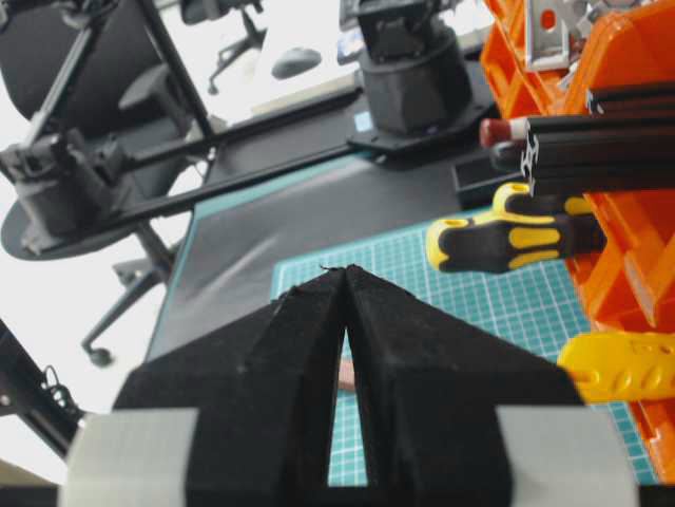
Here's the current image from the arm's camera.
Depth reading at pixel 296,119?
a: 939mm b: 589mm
a

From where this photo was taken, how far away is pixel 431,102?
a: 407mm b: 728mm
b

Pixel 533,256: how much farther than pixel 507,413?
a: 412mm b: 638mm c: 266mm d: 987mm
c

